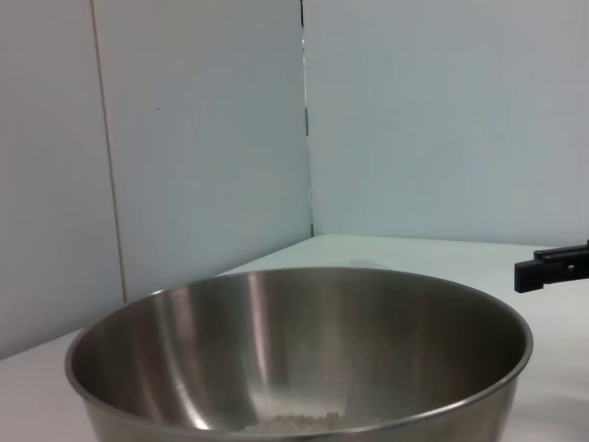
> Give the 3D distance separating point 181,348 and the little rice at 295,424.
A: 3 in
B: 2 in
A
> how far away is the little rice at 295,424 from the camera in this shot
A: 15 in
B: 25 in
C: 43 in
A
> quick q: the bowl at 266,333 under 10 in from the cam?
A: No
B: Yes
A
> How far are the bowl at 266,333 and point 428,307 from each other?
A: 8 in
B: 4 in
B
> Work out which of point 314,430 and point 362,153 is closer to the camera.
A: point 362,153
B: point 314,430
B
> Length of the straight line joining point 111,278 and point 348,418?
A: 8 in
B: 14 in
B
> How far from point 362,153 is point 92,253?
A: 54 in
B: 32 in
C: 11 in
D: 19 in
D
